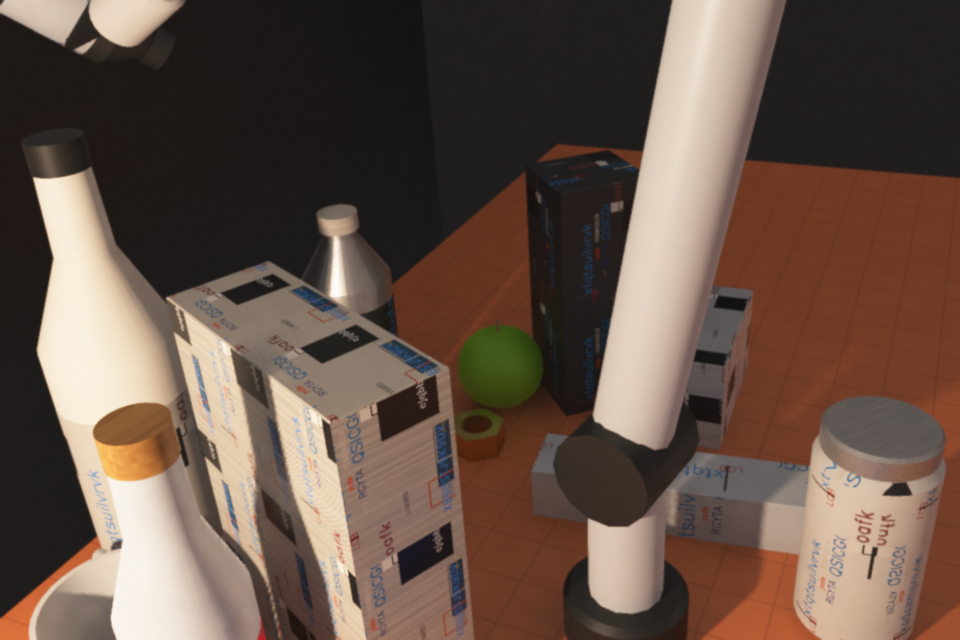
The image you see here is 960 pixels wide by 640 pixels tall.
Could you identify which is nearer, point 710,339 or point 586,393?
point 710,339

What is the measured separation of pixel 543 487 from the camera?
647 millimetres

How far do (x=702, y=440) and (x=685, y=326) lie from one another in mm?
302

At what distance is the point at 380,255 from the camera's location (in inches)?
54.19

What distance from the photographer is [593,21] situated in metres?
2.68

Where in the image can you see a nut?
[479,435]

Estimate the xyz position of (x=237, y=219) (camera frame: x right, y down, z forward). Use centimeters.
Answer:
(-27.4, -11.4, 107.8)

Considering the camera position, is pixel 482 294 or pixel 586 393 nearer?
pixel 586 393

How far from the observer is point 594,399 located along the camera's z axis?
0.77 meters

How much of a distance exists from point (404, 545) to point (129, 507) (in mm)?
120

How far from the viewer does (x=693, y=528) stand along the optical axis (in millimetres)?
626

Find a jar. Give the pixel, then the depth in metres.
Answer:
(868, 519), 0.490 metres

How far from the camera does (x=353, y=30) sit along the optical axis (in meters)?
1.23

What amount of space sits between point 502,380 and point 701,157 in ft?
1.26

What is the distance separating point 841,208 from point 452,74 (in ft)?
6.04

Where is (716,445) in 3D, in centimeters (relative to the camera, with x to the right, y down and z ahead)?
(17.6, 9.4, 71.1)

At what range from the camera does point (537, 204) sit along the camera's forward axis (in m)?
0.72

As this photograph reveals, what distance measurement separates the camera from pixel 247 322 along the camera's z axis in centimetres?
45.7

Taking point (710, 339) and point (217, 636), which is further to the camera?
point (710, 339)
